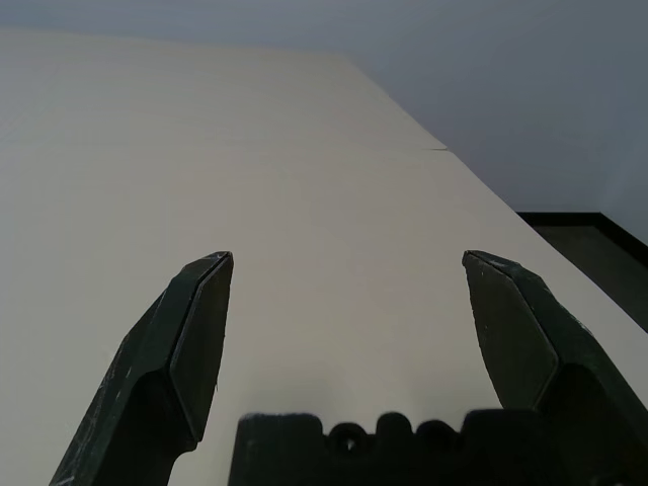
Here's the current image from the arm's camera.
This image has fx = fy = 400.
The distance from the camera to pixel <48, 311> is 213 mm.
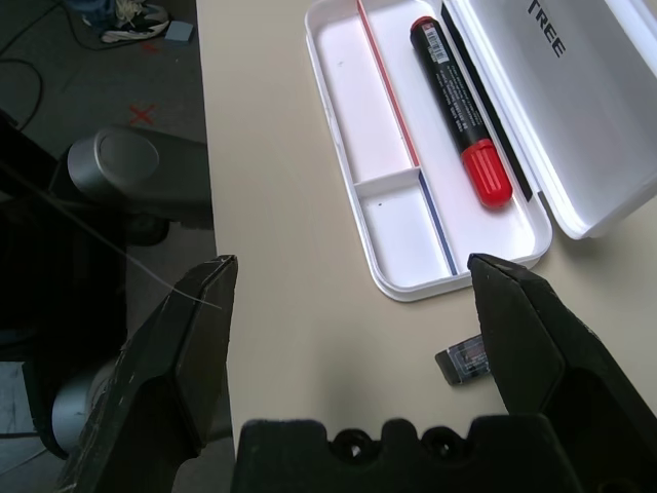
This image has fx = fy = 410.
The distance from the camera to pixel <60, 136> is 1329 mm.
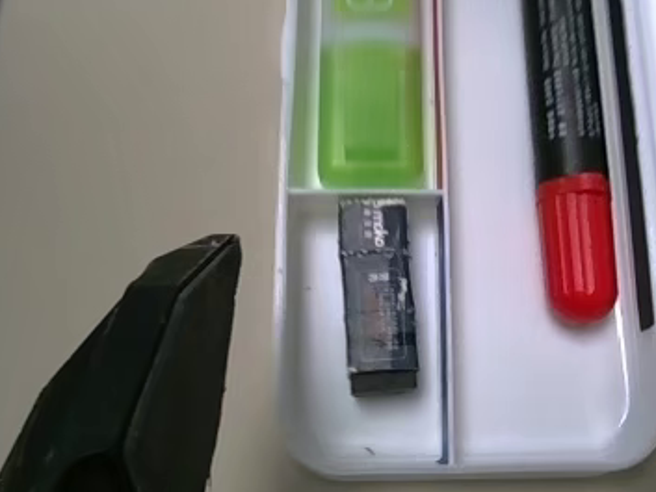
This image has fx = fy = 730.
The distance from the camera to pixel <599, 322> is 169 mm.
